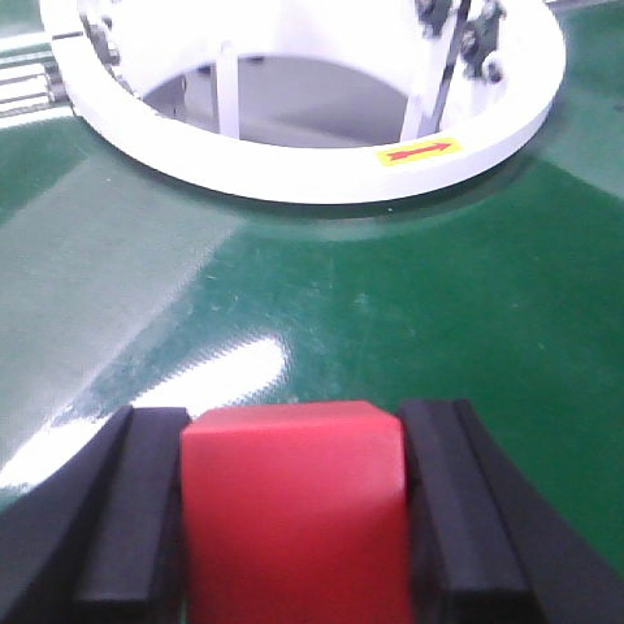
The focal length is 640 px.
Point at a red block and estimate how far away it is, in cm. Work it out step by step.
Position in the image: (297, 516)
Endpoints: (183, 522), (404, 511)
Size in the image = √((404 - 183)² + (522 - 511)²) = 221 px
Physical size ≈ 3.4 cm
Distance = focal length · physical size / size in the image = 640 · 3.4 / 221 = 9.8 cm
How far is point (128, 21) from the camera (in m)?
0.915
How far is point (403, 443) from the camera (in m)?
0.100
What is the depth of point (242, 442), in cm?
9.9
